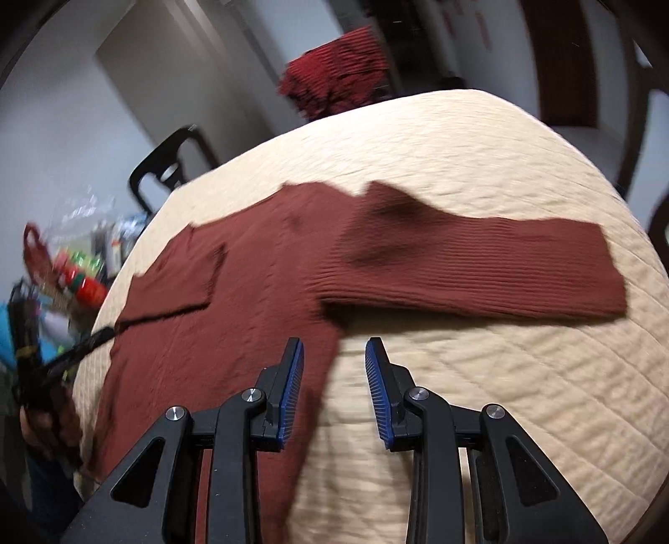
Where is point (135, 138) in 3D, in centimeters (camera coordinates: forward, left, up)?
(86.5, 99.8, 72.2)

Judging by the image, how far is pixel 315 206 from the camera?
0.778 feet

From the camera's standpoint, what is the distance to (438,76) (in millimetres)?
2266

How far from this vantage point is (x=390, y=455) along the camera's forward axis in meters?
0.103

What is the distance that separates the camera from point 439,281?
0.139 meters

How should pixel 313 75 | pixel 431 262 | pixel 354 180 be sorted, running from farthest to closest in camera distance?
pixel 313 75, pixel 354 180, pixel 431 262

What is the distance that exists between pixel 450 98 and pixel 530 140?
0.218 metres

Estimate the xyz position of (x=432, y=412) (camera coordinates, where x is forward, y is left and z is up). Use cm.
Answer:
(6.8, -3.1, -4.0)

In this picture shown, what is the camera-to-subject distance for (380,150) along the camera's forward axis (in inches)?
11.30

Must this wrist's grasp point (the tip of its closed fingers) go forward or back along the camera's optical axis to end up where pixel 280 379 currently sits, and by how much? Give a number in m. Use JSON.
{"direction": "back", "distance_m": 0.041}

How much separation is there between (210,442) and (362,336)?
0.343ft

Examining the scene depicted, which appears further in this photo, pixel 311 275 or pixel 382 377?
pixel 311 275

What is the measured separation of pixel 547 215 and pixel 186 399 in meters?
0.311

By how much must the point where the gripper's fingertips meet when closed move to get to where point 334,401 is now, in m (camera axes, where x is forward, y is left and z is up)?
(0.003, 0.000, -0.029)

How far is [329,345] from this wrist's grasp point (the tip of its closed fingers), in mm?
18

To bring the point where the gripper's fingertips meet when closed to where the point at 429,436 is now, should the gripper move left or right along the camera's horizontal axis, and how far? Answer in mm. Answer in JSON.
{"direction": "right", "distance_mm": 26}

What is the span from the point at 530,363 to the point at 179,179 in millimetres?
1045

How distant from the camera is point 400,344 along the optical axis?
0.452 ft

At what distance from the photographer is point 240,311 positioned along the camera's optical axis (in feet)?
0.641

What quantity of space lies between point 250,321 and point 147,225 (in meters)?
0.708

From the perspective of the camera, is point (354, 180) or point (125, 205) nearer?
point (354, 180)

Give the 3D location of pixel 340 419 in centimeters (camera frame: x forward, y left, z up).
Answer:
(12.4, -0.5, -7.4)

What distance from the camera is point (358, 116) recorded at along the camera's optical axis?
0.412 meters

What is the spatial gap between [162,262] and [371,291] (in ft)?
1.124

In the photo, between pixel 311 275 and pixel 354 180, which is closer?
pixel 311 275

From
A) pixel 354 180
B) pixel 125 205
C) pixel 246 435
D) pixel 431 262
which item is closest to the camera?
pixel 246 435

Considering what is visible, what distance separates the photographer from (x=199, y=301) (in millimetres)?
230
